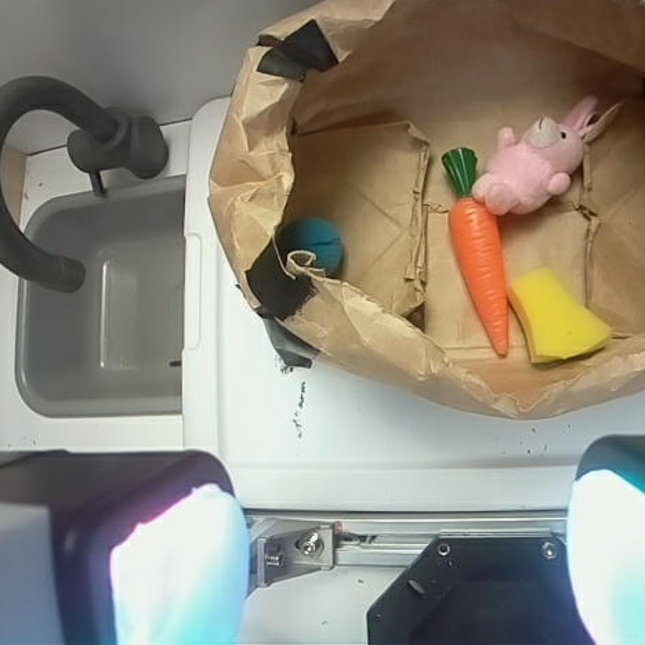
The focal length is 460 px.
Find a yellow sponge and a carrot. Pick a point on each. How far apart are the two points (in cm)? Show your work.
Yellow sponge: at (560, 316), depth ~ 25.3 cm
Carrot: at (478, 272), depth ~ 27.1 cm
Difference in the image plane ~ 5.0 cm
Depth difference = 27.1 - 25.3 = 1.8 cm
Straight-line distance = sqrt(difference in the image plane**2 + depth difference**2) = sqrt(5.0**2 + 1.8**2) = 5.3 cm
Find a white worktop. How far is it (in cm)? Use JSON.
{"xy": [379, 438], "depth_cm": 28.4}
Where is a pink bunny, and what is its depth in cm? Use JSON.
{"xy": [539, 159], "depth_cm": 26.2}
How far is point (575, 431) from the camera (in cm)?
26.4
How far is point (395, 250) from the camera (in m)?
0.295
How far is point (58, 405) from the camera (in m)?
0.341
